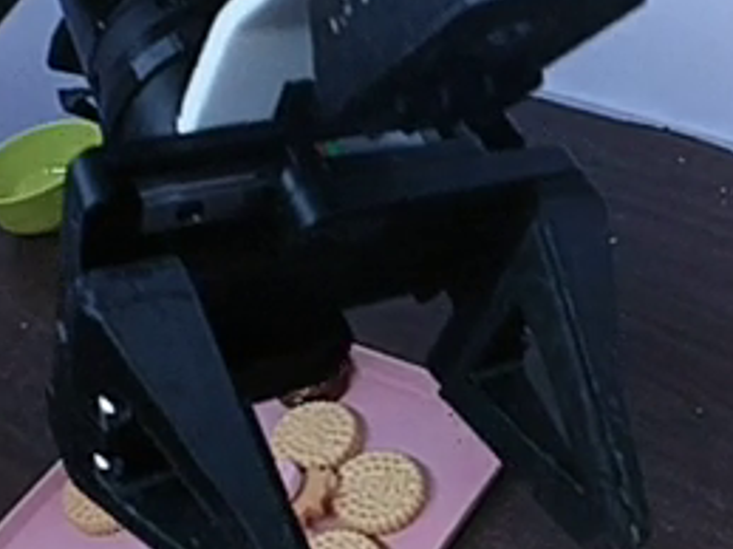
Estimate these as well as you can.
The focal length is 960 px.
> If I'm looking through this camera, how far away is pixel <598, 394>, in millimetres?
190 millimetres.
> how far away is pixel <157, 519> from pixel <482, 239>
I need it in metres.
Best guess: 0.091 metres.
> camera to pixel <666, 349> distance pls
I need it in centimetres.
Pixel <666, 349> sits about 51.4 centimetres away.
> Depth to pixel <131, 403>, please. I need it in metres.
About 0.158 metres.
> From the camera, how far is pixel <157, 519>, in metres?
Looks like 0.181 metres.
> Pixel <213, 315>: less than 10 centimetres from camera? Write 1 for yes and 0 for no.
0
